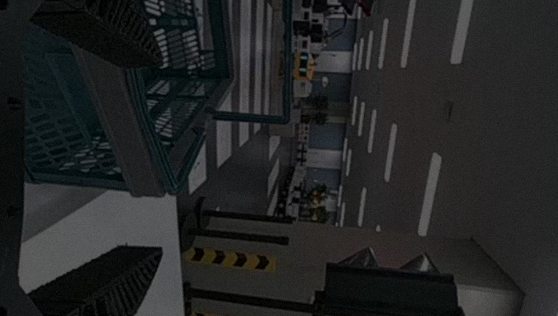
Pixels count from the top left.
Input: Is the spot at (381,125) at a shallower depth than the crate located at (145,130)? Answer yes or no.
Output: No.
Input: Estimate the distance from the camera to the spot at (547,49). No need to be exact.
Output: Approximately 2.2m.
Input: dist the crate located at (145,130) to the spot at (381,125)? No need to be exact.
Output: Approximately 7.7m.
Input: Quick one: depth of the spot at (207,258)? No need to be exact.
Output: Approximately 2.6m.
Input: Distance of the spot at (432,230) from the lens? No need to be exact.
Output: Approximately 4.0m.
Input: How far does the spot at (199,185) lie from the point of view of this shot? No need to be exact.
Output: Approximately 2.8m.
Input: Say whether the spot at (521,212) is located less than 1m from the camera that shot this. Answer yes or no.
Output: No.
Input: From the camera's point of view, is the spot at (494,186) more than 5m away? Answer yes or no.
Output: No.
